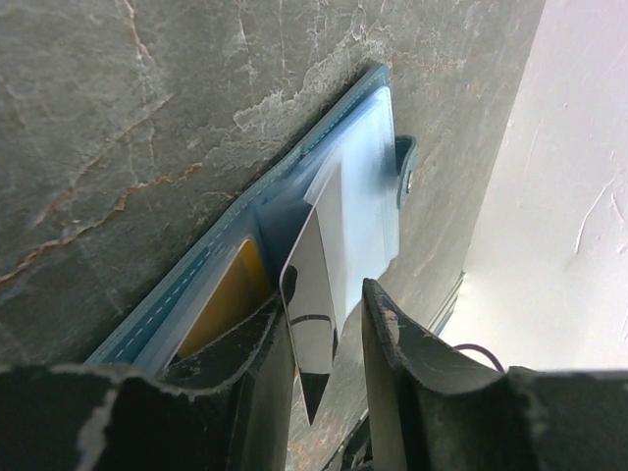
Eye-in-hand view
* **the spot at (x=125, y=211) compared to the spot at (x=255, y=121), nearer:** the spot at (x=125, y=211)
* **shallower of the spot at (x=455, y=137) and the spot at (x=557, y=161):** the spot at (x=455, y=137)
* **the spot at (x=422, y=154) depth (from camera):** 25.5 cm
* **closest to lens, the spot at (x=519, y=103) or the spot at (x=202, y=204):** the spot at (x=202, y=204)
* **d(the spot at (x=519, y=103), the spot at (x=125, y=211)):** 58.9 cm
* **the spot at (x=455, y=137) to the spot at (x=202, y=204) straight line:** 25.7 cm
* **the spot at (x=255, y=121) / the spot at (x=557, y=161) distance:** 56.1 cm
